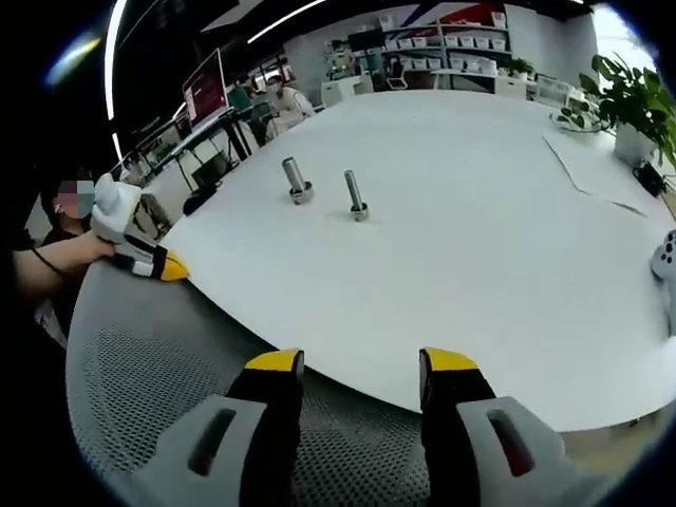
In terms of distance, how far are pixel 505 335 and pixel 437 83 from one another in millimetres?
3604

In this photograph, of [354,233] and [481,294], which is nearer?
[481,294]

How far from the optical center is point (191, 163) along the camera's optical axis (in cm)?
182.1

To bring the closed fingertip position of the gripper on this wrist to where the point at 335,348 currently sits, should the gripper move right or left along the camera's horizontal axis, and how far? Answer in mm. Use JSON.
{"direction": "left", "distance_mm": 23}

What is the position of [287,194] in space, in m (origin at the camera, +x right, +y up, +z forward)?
(-0.103, 0.097, 0.352)

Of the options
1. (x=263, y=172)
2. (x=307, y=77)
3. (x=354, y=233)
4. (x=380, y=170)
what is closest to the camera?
(x=354, y=233)

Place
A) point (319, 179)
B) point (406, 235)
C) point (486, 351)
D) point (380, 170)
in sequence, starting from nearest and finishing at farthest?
point (486, 351) → point (406, 235) → point (380, 170) → point (319, 179)

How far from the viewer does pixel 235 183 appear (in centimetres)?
49.2

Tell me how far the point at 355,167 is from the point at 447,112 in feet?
1.33

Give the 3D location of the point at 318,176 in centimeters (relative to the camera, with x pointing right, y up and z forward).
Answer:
(-5.4, 13.2, 36.7)

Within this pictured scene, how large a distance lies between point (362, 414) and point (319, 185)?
0.32 meters

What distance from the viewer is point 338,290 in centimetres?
20.0

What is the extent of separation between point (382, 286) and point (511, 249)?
5.27 inches

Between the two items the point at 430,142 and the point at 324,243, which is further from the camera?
the point at 430,142

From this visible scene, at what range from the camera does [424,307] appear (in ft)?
0.55

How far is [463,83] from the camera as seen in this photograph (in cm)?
235.4

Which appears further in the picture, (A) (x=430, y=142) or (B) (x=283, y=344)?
(A) (x=430, y=142)

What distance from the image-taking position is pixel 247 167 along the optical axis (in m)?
0.55

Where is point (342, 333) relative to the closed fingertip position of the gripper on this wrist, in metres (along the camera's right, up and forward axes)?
(-0.017, -0.009, 0.043)

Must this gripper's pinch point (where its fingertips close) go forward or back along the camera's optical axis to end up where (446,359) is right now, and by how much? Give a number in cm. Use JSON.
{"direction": "back", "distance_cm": 4.4}

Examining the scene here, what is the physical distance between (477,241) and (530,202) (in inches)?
4.59

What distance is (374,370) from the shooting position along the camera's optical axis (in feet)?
0.47

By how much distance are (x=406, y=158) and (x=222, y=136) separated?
251.8 centimetres

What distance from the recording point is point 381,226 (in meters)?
0.24

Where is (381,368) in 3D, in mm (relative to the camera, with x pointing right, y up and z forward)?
(23, -82, 144)

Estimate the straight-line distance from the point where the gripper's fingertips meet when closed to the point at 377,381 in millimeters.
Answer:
37

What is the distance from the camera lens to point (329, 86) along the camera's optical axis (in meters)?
2.69
